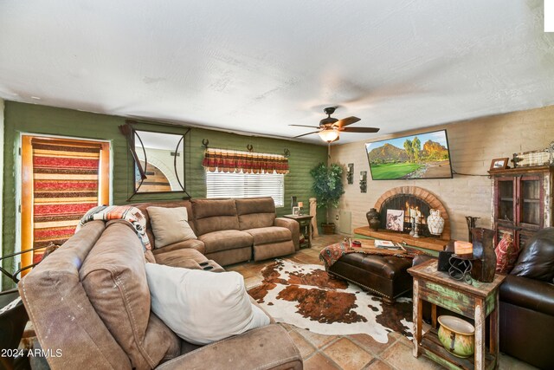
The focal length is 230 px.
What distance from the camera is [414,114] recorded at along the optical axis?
3545 millimetres

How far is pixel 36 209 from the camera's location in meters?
3.67

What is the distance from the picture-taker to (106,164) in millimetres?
3602

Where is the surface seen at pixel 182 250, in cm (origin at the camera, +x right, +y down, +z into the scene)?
(-119, 82, 284)

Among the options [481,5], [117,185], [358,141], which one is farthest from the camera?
[358,141]

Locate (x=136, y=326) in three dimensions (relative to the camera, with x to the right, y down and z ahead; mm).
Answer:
(-543, 545, 878)

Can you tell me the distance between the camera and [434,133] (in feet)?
12.7

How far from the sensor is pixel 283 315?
2.31 metres

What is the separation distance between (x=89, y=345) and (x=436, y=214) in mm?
4635

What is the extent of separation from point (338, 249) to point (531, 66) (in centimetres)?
265

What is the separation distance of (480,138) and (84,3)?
5.03m

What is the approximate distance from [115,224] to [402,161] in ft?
15.3

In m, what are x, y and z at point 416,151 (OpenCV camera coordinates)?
(2.59, -0.62, 4.21)

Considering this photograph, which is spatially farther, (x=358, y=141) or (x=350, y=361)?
(x=358, y=141)

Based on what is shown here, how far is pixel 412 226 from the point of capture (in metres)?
4.28

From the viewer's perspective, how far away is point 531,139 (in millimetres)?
3193

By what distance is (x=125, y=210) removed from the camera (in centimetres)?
211

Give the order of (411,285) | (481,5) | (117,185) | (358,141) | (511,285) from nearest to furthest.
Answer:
(481,5) < (511,285) < (411,285) < (117,185) < (358,141)

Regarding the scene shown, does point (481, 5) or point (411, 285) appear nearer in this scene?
point (481, 5)

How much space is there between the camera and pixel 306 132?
4699mm

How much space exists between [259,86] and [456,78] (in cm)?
205

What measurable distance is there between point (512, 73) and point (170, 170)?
15.2ft

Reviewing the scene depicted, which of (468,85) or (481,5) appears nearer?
(481,5)
